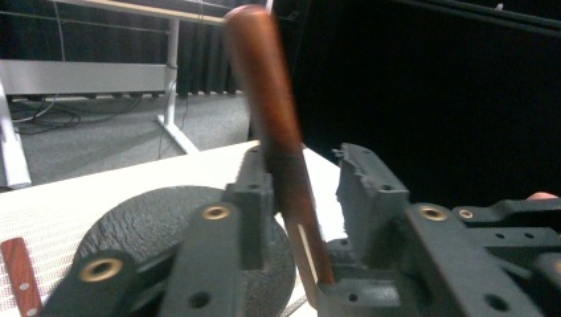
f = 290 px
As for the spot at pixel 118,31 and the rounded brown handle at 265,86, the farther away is the spot at pixel 118,31.
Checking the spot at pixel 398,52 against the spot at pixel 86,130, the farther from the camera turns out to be the spot at pixel 86,130.
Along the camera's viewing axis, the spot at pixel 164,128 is 1.78 m out.
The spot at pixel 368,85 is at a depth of 1.04 m.
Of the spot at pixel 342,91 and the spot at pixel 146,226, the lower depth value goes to the spot at pixel 146,226.
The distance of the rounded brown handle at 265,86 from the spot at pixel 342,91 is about 1.11 m.
